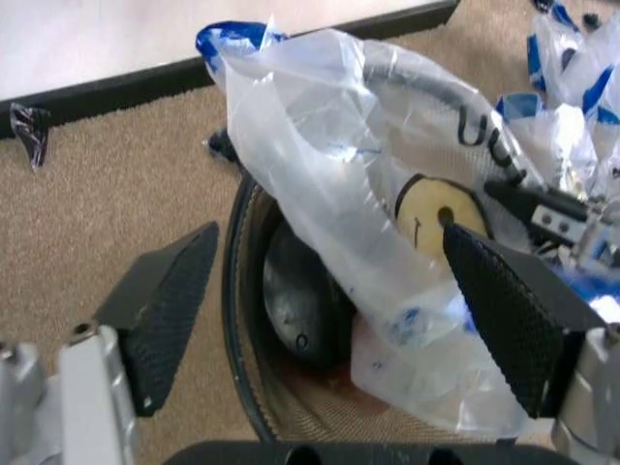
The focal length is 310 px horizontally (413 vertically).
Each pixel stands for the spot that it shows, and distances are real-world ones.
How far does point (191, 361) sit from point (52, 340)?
0.172 metres

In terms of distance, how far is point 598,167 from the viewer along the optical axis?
24.27 inches

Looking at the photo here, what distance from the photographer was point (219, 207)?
19.48 inches

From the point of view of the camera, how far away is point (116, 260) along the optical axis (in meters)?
0.441

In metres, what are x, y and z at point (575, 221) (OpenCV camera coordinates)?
(0.179, -0.008, 0.207)

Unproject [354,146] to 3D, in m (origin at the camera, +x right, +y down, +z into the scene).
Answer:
(0.034, -0.049, 0.230)

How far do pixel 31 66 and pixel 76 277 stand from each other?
204 millimetres

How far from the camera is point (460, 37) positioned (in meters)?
0.716

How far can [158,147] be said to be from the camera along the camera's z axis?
0.488 m

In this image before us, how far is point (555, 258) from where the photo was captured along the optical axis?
8.58 inches

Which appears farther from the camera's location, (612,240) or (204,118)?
(204,118)

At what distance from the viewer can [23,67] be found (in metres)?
0.379

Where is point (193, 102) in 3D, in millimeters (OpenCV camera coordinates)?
(-188, -167, 516)

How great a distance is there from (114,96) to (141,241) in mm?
167

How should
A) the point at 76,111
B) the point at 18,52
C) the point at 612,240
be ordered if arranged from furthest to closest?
the point at 76,111, the point at 18,52, the point at 612,240

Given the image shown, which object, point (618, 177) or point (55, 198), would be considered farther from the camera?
point (618, 177)

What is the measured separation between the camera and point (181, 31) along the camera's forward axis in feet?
1.428

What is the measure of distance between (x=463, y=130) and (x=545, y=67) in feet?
2.088

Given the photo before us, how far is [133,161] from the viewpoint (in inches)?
18.68

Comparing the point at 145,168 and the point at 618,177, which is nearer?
the point at 145,168

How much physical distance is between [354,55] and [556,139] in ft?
1.835

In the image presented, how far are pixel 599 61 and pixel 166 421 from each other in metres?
0.879

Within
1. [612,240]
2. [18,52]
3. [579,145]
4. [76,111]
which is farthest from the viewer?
[579,145]
